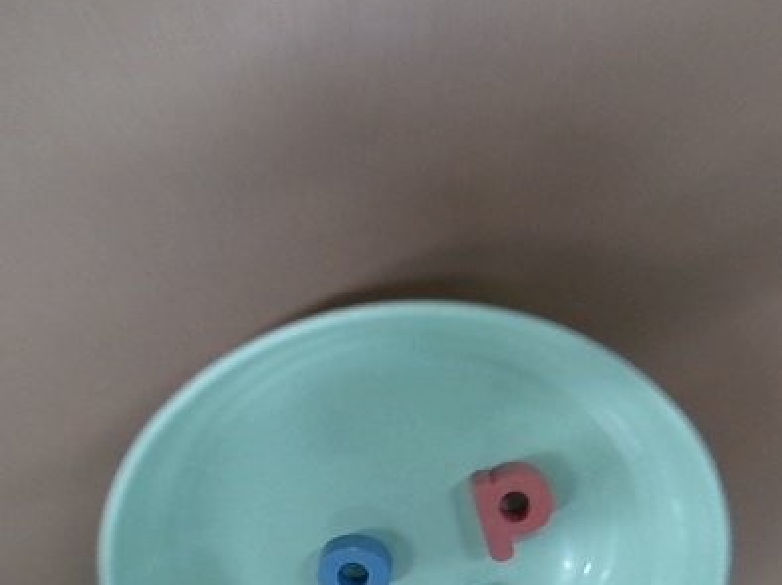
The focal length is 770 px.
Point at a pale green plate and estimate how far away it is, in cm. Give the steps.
Position in the image: (209, 498)
Endpoints: (98, 555), (731, 555)
Span in pixels = 731 - 98 = 633 px
Physical span ≈ 19.6 cm
Distance from the camera = focal length · physical span / span in pixels = 770 · 19.6 / 633 = 23.8 cm
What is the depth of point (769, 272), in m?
0.23
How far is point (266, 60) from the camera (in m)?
0.20
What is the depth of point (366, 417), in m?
0.24
